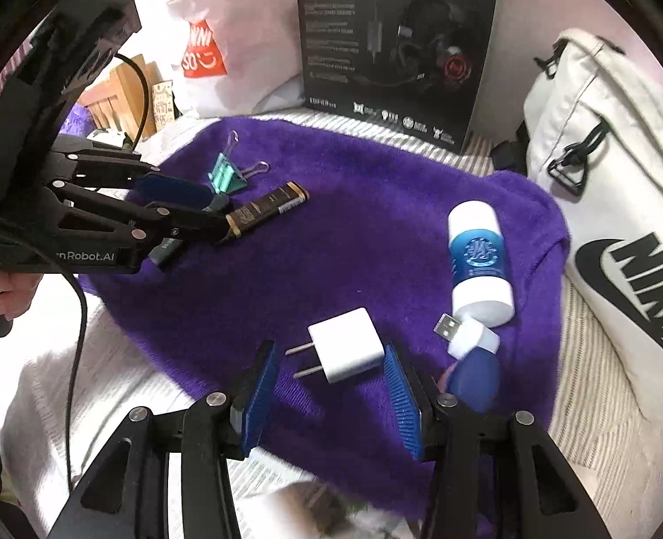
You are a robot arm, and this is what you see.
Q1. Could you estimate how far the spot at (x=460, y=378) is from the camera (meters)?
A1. Approx. 0.098 m

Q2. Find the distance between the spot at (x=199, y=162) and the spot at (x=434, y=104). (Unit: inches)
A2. Approx. 9.6 in

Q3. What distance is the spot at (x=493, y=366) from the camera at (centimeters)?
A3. Approx. 10.0 cm

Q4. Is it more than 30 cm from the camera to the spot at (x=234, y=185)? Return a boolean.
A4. False

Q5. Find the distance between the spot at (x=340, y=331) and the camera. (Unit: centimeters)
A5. Approx. 11.4 cm

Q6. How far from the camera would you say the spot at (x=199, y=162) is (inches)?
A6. Approx. 9.1 in

